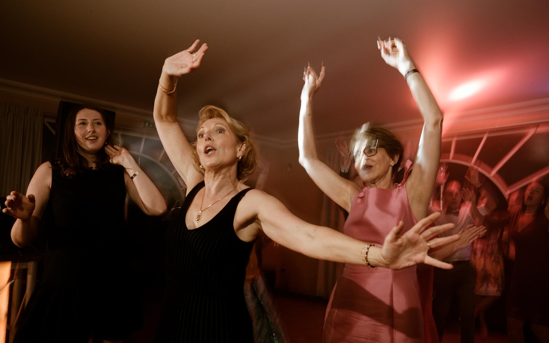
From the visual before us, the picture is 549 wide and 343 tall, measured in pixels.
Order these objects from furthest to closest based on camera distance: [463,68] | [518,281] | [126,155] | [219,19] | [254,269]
[518,281] → [463,68] → [219,19] → [254,269] → [126,155]

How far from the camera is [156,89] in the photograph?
14.8 feet

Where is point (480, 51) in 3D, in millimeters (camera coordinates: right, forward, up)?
(1787, 2920, 1043)

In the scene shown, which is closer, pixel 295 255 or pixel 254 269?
pixel 254 269

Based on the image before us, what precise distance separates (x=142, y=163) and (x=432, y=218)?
18.2ft

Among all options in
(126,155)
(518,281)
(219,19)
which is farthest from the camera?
(518,281)

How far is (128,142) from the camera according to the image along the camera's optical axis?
5520mm

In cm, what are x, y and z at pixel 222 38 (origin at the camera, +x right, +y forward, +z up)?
(-46, 295, 117)

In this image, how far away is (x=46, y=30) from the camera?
9.78 ft

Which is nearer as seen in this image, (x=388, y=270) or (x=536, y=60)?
(x=388, y=270)

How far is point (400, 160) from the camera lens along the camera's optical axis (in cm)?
171

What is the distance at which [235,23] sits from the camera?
271 centimetres

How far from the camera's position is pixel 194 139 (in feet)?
19.6

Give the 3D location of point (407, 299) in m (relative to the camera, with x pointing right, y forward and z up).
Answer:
(0.54, 1.37, -0.52)

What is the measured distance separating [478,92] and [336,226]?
119 inches

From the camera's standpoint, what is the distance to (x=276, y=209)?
1.08m

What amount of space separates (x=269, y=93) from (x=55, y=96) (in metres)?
3.02

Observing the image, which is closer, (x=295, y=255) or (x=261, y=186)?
(x=261, y=186)

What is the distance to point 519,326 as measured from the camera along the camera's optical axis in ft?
12.1

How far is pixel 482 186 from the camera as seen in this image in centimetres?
455

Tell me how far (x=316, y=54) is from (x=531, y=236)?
336 centimetres

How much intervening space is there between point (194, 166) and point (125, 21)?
6.36 ft

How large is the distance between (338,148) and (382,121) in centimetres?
305
